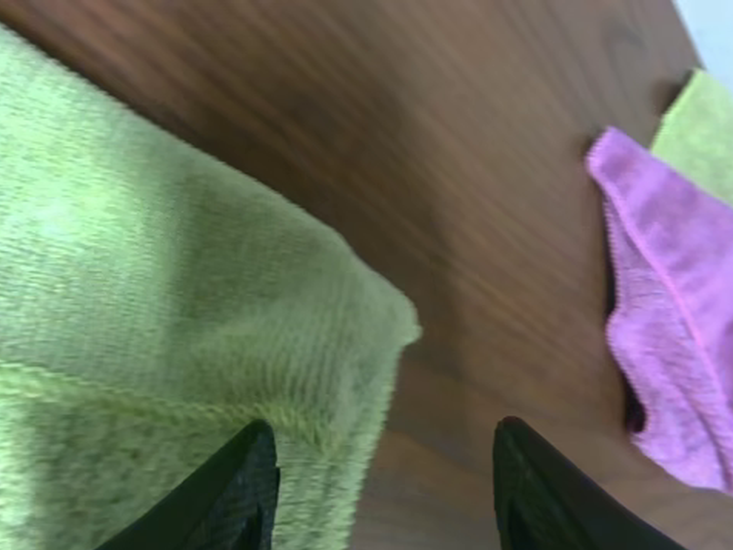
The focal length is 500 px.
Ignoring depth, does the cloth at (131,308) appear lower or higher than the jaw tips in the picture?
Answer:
The cloth at (131,308) is higher in the picture.
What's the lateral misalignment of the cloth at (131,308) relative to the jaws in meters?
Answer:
Maybe 0.048 meters to the left.
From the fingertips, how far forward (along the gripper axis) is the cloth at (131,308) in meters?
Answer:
Still 0.014 meters.
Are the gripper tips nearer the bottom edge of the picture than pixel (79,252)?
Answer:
Yes.
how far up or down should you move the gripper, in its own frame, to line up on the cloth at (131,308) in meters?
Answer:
You need 0.025 meters up.
